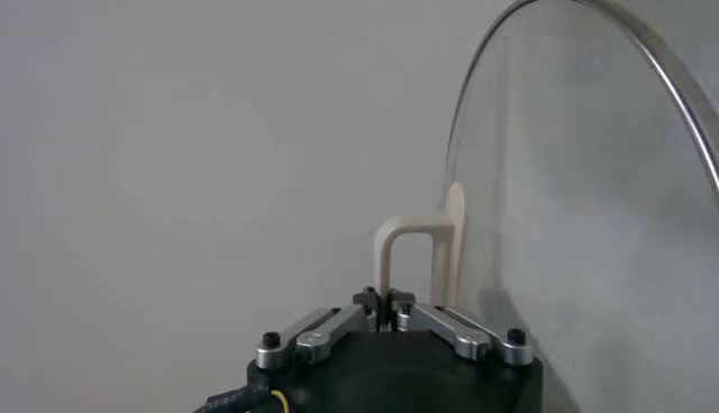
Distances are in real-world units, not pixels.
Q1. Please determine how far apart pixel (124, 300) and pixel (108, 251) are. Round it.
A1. about 9 centimetres

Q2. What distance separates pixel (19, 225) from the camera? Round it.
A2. about 59 centimetres

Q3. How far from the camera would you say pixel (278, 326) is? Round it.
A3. about 63 centimetres

